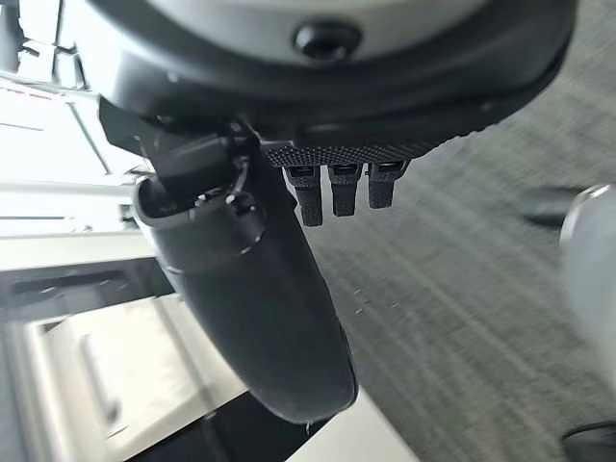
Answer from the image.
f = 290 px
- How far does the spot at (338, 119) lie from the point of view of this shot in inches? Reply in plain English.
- It's roughly 2.1 in from the lens.
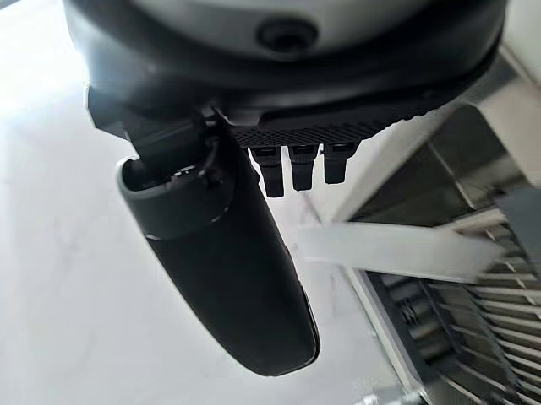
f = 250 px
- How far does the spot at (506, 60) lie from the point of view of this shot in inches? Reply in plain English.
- It's roughly 4.0 in from the lens.
